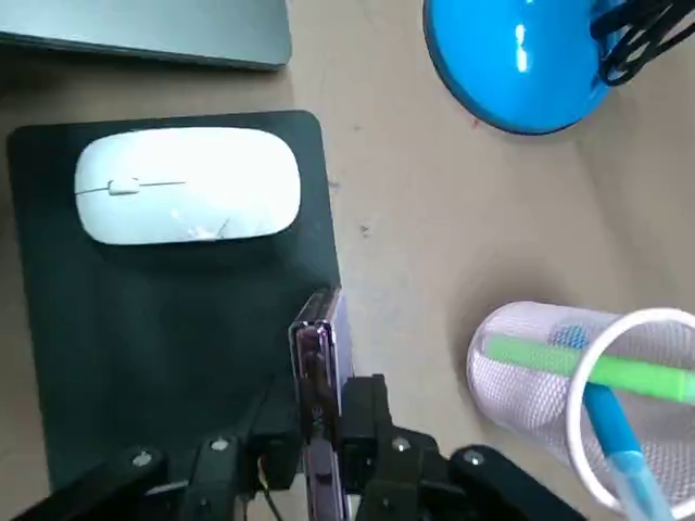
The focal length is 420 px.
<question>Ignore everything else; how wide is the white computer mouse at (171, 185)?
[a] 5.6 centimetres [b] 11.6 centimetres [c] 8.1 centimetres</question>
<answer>[a]</answer>
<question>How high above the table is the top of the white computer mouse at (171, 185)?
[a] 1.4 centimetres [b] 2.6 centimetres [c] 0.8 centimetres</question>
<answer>[b]</answer>
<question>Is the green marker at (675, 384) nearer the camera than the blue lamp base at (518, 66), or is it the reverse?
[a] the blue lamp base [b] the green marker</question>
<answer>[b]</answer>
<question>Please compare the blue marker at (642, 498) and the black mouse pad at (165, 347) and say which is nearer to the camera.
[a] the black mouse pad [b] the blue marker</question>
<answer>[b]</answer>
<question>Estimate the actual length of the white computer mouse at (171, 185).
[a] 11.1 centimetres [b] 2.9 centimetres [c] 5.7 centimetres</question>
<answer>[a]</answer>
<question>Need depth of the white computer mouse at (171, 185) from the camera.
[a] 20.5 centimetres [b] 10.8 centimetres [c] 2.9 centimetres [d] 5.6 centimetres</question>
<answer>[a]</answer>
